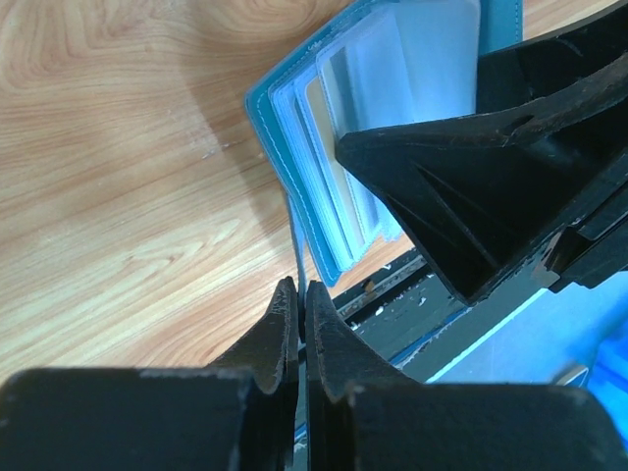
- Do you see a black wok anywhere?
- No
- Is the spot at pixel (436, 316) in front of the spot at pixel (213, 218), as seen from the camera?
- No
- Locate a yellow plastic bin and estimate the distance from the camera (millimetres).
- No yellow plastic bin in view
